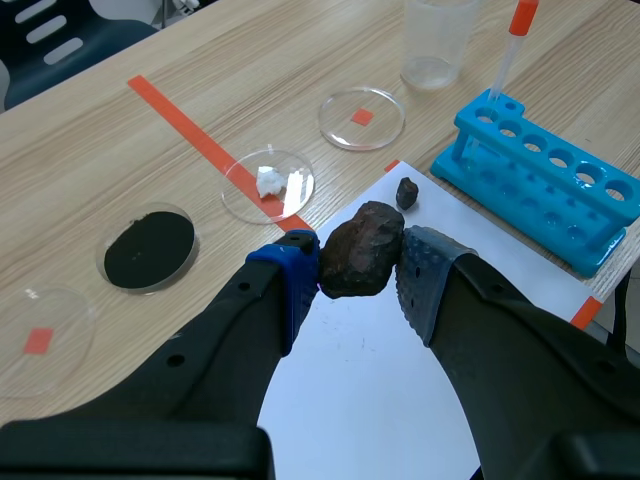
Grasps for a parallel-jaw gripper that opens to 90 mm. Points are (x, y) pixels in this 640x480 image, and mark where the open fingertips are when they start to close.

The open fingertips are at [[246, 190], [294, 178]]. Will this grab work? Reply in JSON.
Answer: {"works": true}

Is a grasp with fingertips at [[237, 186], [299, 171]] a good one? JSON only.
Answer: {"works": true}

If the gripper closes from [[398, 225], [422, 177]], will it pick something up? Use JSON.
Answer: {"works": false, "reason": "blocked"}

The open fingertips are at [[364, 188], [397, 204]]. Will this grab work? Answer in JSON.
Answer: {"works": false, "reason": "finger_hits_object"}

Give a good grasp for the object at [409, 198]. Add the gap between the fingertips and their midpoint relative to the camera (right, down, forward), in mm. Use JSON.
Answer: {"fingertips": [[386, 185], [426, 210]], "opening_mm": 45, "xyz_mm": [75, -45, 360]}

